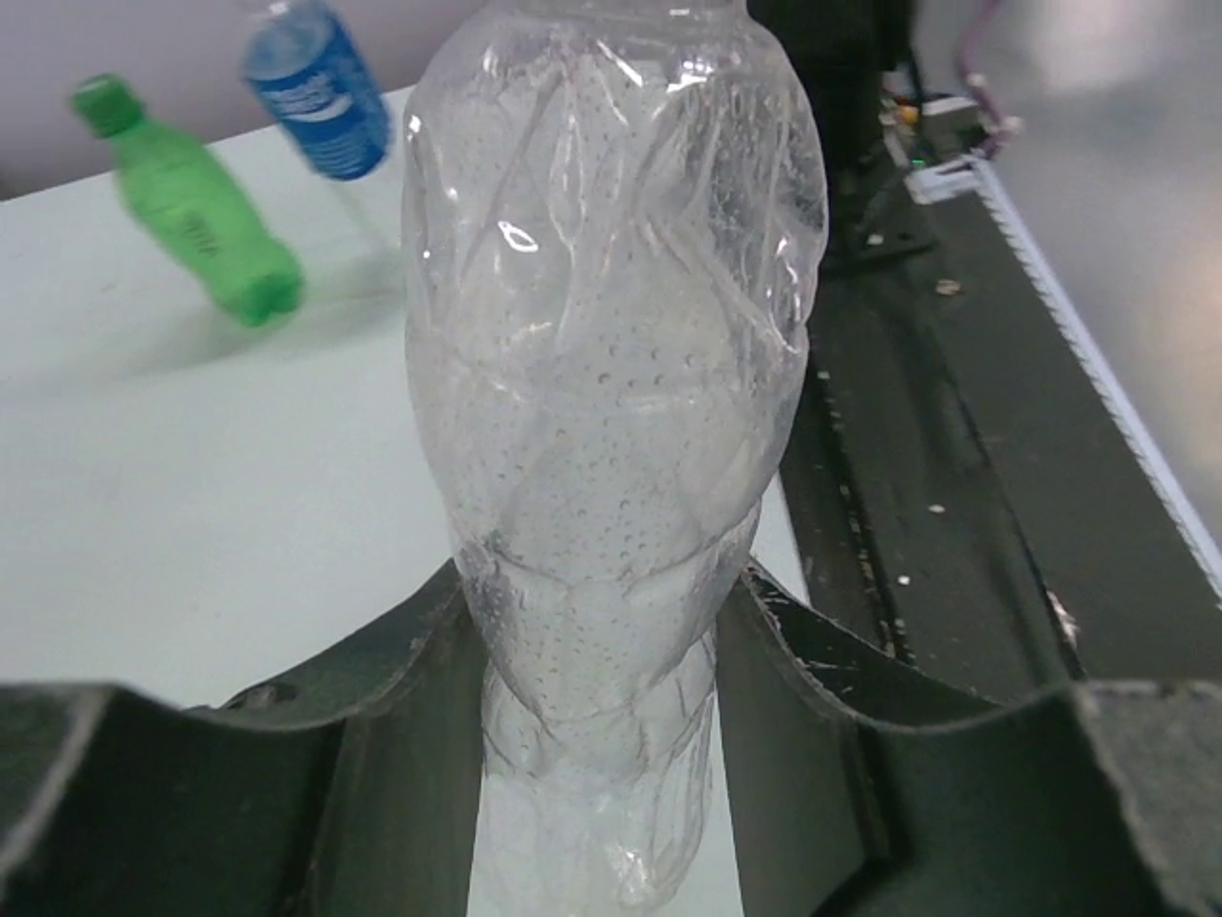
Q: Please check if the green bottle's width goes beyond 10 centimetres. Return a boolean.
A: false
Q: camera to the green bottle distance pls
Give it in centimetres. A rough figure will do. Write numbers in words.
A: forty-two centimetres
